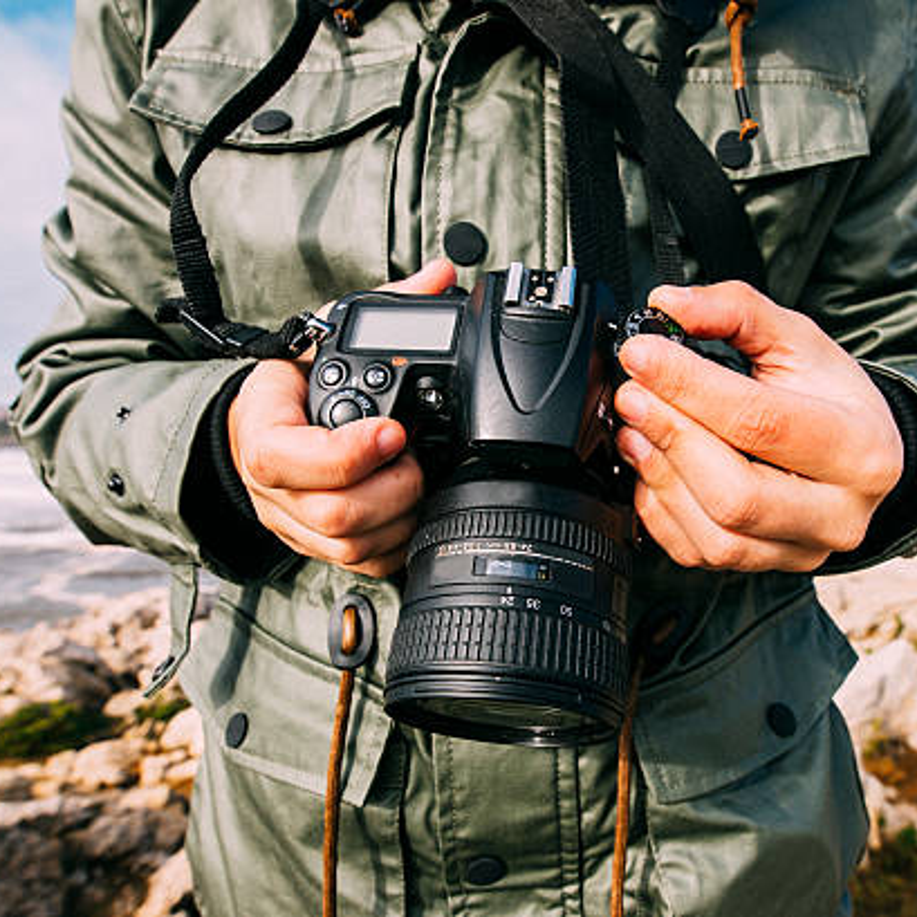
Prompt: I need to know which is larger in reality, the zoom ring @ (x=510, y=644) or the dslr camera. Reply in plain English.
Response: Taking the zoom ring @ (x=510, y=644) and the dslr camera at their real sizes, the bigger is the dslr camera.

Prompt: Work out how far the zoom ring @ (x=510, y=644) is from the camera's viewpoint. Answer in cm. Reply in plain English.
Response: Judging by eye, the zoom ring @ (x=510, y=644) is 30.5 cm from the camera.

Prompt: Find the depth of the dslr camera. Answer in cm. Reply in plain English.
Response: Measured from the camera, the dslr camera is 33.1 cm away.

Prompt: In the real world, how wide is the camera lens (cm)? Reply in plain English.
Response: Measured across, the camera lens comes to 7.3 cm.

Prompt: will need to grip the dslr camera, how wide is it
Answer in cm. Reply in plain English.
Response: To fit around the dslr camera, the fingers should spread 11.1 cm.

